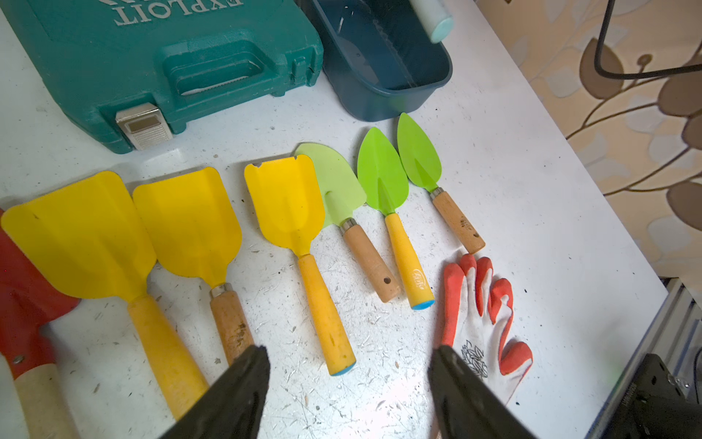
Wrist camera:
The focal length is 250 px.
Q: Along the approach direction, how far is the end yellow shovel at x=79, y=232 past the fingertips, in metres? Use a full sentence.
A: Depth-wise, along the approach, the end yellow shovel at x=79, y=232 lies in front of the fingers by 0.106 m.
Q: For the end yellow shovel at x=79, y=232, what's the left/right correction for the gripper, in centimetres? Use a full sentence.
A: Relative to the jaws, the side-to-side position of the end yellow shovel at x=79, y=232 is 21.4 cm left.
